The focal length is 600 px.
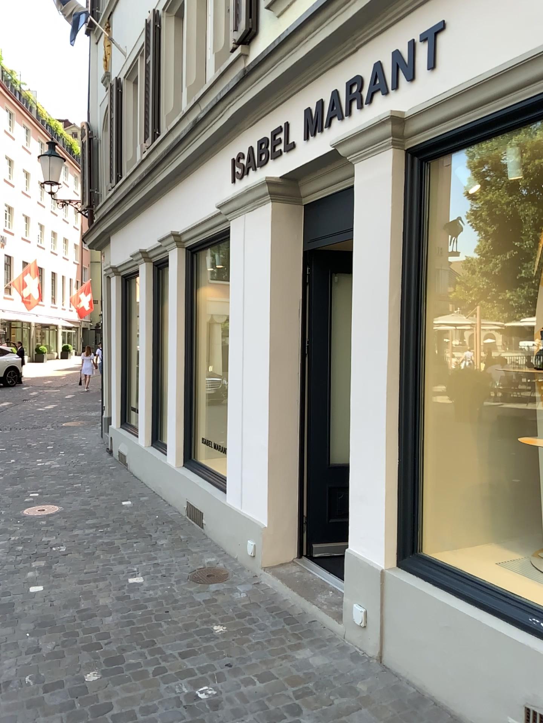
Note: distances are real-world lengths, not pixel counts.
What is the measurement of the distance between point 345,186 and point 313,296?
0.81m

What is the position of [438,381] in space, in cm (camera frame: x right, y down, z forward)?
(84, 11, 307)

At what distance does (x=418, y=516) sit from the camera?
2.99 m

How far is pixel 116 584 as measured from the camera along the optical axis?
395 cm

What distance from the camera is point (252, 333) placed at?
4.34 m

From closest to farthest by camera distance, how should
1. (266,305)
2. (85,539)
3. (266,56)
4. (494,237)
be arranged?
(494,237), (266,56), (266,305), (85,539)

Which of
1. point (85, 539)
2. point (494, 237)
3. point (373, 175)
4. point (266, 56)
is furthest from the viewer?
point (85, 539)

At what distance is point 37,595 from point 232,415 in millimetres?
1788

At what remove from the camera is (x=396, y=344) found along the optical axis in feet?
9.70

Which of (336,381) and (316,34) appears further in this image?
(336,381)

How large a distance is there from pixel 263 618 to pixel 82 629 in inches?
39.6

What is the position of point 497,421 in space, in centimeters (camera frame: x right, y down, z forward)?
(122, 33, 326)

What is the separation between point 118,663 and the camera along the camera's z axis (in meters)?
2.99

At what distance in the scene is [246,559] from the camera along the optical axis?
4.29 meters

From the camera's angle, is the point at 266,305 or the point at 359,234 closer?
the point at 359,234

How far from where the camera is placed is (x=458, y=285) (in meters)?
3.12

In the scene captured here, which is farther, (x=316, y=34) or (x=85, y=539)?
(x=85, y=539)

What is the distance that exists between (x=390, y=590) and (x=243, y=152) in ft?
10.0

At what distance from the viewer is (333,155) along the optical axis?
136 inches

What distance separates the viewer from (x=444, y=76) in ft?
8.54

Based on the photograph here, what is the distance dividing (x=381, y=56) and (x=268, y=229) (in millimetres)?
1399

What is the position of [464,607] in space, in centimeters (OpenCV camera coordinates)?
(80, 104, 252)

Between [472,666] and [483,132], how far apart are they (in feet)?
7.28
